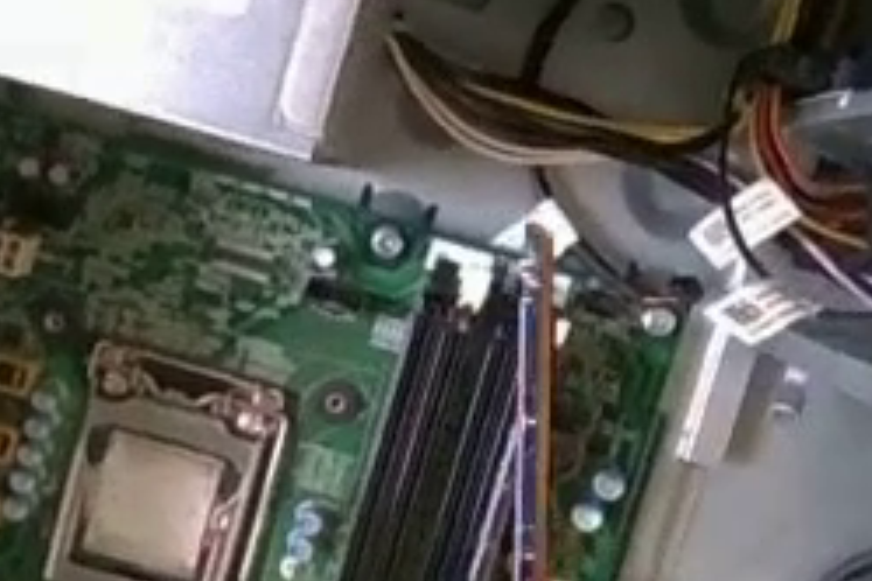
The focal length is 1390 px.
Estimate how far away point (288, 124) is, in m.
0.209
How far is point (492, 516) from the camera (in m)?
0.348
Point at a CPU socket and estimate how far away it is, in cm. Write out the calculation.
Location: (180, 446)
Opposite edges: (76, 463), (258, 514)
Size in the image = √((258 − 76)² + (514 − 463)²) = 189 px
True size ≈ 4.8 cm
Distance from the camera = focal length × true size ÷ size in the image = 1390 × 4.8 ÷ 189 = 35.3 cm
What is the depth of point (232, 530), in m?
0.358
